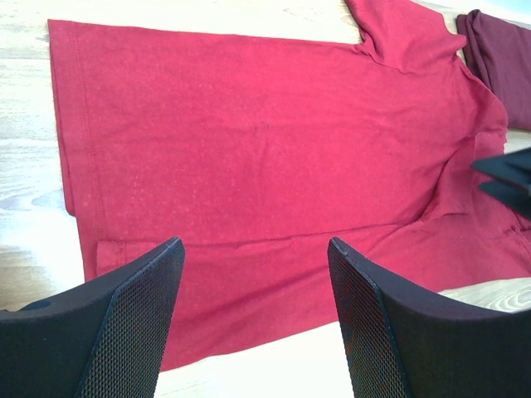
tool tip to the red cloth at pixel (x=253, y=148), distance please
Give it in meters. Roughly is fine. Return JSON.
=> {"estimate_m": 0.25}
